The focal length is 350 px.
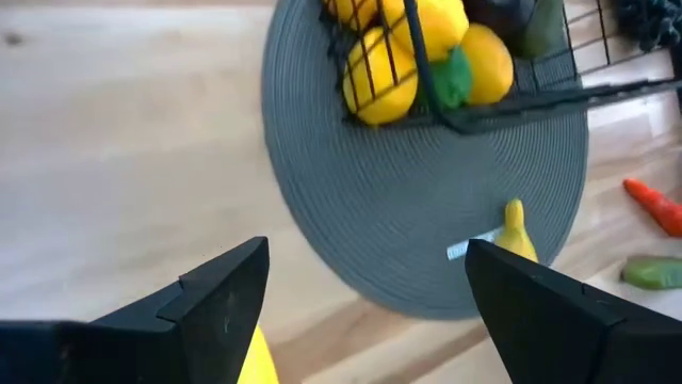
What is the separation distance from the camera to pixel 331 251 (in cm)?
25.9

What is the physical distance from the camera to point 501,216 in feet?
1.096

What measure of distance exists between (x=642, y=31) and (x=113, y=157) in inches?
22.99

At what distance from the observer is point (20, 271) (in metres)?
0.184

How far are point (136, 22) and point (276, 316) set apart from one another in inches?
8.27

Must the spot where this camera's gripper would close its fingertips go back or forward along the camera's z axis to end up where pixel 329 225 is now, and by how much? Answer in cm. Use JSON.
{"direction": "forward", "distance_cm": 15.0}

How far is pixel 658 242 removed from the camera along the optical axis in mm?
456

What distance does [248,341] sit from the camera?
90 millimetres

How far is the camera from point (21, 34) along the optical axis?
18.8cm

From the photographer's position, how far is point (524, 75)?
13.98 inches

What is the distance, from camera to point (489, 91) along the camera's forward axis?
0.936 ft

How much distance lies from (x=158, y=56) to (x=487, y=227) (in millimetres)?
300

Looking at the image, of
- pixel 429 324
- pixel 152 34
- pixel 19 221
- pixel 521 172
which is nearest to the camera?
pixel 19 221

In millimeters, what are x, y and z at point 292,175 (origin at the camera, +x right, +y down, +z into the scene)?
(-37, -14, 248)

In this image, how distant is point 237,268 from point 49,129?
0.187m

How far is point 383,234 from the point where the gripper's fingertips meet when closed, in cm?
17.0

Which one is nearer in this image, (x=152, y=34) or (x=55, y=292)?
(x=55, y=292)

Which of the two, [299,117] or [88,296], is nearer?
[88,296]

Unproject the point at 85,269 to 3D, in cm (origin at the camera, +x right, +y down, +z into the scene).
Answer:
(-14.8, 4.3, 19.6)

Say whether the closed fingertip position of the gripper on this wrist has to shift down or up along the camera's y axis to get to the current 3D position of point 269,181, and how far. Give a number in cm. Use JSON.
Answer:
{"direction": "up", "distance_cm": 2.8}

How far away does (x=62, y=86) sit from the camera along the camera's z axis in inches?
7.67

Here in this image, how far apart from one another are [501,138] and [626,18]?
27.7 centimetres

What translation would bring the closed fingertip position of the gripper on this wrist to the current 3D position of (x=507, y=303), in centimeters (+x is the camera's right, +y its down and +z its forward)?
(3.1, 0.8, -2.5)

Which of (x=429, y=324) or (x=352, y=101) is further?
(x=429, y=324)

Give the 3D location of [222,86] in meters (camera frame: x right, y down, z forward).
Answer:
(-0.082, -0.073, 0.232)

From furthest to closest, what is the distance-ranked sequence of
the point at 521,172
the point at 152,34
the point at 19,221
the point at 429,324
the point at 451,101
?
the point at 521,172
the point at 429,324
the point at 451,101
the point at 152,34
the point at 19,221

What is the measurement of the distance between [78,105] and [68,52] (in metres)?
0.030
